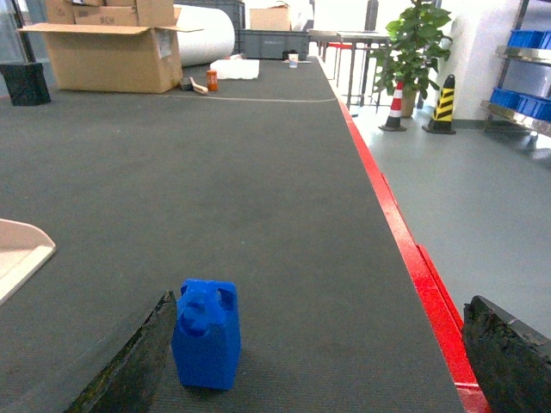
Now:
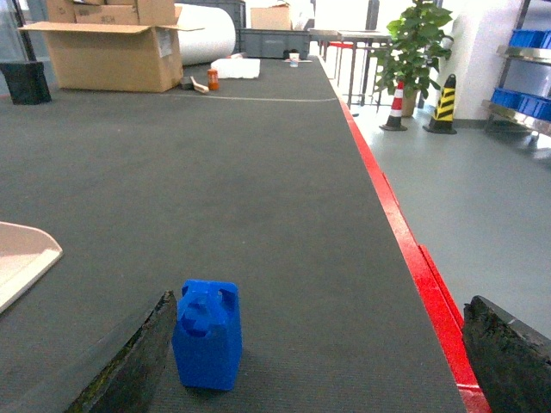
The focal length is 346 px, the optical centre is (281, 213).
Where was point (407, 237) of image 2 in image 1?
[406, 236]
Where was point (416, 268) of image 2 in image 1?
[414, 268]
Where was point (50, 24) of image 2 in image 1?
[49, 25]
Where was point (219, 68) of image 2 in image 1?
[219, 69]
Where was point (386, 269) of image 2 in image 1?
[384, 269]
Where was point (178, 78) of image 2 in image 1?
[177, 79]
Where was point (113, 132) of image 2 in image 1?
[112, 132]
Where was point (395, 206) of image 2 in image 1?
[394, 206]
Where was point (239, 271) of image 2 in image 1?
[238, 271]
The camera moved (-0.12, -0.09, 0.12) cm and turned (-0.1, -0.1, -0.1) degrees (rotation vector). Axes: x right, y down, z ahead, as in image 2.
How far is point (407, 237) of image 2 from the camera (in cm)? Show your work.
Same point in image 1: (406, 236)
Lens distortion: small
Without the rotation = (406, 236) rotated by (0.1, 0.1, 0.1) degrees = (407, 236)
Shift in y = 236 - 237 = -1 px, too small to triangulate
Depth by eye ~ 52.3 cm
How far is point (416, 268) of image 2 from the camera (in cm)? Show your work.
Same point in image 1: (414, 268)
Lens distortion: small
Without the rotation = (414, 268) rotated by (0.1, 0.1, 0.1) degrees = (415, 268)
Shift in x = 415 - 416 = -1 px, too small to triangulate
Depth by eye ~ 45.5 cm
